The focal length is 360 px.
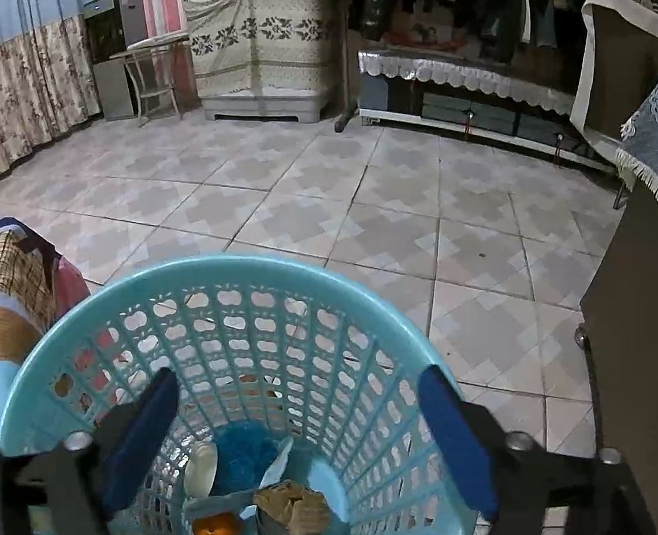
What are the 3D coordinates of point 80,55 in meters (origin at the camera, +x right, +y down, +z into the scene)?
(-1.863, -1.657, 1.877)

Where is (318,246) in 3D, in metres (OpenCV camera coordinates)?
(-0.030, -0.062, 1.029)

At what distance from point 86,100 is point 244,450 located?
2.960 m

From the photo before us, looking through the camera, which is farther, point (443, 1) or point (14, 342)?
point (443, 1)

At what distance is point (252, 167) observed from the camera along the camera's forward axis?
1.417 metres

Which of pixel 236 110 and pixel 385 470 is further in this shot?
pixel 236 110

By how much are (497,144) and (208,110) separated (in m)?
1.656

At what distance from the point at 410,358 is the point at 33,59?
291.5cm

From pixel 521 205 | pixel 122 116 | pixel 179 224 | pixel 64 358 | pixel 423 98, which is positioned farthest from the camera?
pixel 122 116

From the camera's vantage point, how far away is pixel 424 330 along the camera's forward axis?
80.4 cm

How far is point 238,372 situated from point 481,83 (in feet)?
5.787

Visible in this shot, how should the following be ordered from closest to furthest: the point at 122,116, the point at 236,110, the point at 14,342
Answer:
1. the point at 14,342
2. the point at 236,110
3. the point at 122,116

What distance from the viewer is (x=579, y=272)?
95.5 cm

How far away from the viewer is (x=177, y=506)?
0.892 feet

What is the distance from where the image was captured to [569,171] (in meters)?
1.530

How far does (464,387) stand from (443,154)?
1168mm

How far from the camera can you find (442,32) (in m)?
1.630

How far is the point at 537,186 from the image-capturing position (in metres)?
1.367

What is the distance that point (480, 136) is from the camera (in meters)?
1.671

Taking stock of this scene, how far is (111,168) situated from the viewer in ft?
4.976

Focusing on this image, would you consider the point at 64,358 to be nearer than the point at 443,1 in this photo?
Yes

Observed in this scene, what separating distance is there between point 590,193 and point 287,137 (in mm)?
1540

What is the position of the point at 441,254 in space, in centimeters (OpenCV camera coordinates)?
(32.8, -3.7, 100.7)
